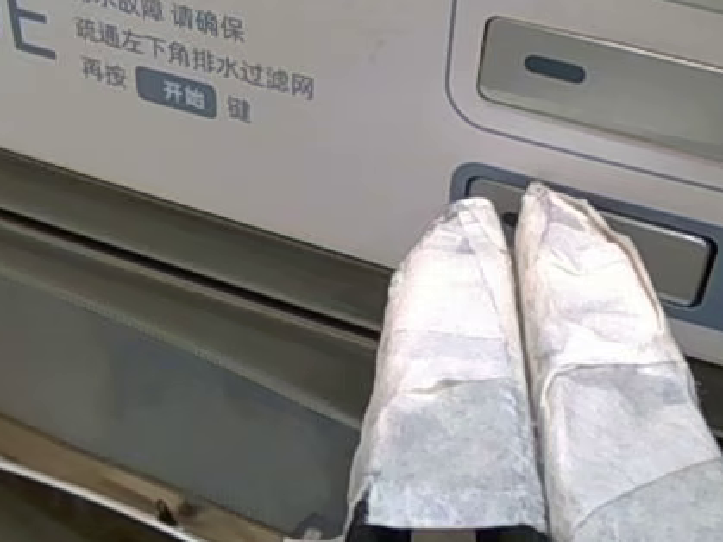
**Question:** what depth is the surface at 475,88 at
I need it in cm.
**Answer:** Around 12.0cm

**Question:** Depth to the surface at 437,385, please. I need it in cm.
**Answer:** Around 9.6cm

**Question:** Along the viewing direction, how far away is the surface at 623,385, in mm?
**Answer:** Around 94mm

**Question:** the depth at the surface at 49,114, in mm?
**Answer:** Around 150mm

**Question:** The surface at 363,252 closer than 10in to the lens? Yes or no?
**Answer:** Yes

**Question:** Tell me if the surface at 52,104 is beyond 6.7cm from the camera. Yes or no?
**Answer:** Yes

